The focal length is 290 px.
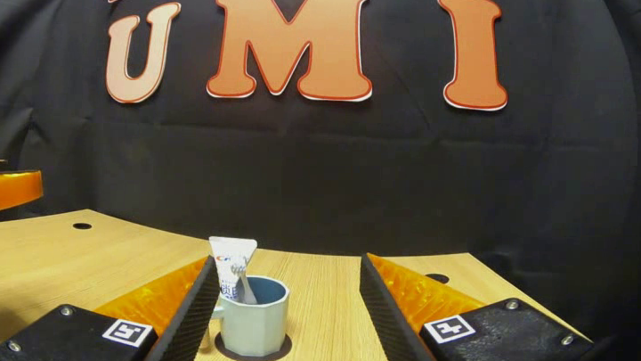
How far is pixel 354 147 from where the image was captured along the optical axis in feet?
1.883

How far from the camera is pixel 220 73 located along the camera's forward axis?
0.568 m

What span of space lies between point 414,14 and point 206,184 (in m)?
0.647

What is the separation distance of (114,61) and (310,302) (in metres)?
0.877

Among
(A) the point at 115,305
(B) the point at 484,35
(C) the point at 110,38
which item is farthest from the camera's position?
(C) the point at 110,38

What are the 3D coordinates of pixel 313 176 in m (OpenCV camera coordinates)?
(-0.014, -0.008, 0.605)

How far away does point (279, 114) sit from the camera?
1.896 feet

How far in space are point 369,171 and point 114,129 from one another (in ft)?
2.330

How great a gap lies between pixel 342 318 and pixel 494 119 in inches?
19.96

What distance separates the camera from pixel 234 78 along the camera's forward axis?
566 mm

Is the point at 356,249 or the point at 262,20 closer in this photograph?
the point at 262,20

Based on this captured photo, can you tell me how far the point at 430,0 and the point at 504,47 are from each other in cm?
20.2

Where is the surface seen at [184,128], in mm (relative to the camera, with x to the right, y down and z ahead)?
(-325, -134, 621)

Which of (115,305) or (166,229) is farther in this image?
(166,229)

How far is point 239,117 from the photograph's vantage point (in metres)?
0.592

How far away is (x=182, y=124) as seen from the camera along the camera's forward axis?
24.34 inches

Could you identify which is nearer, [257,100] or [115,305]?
[115,305]

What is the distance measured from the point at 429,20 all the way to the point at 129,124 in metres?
0.812

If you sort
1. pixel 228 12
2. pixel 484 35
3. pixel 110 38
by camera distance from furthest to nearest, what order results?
pixel 110 38 > pixel 228 12 > pixel 484 35

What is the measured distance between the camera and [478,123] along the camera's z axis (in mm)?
517

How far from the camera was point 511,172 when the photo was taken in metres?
0.532

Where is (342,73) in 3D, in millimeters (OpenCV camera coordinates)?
(48, -238, 531)

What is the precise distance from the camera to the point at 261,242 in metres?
0.669
